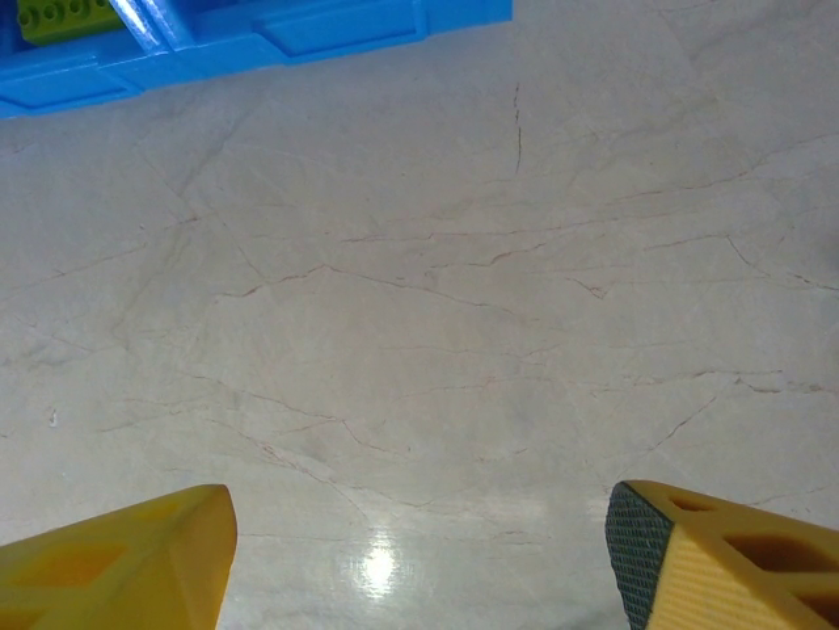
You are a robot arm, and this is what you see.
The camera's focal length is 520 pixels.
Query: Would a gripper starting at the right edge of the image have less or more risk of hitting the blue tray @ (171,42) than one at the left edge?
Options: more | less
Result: less
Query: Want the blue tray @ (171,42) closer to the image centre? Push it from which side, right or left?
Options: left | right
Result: left
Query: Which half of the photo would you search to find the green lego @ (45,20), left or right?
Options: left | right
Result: left
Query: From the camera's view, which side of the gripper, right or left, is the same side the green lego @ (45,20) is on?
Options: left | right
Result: left
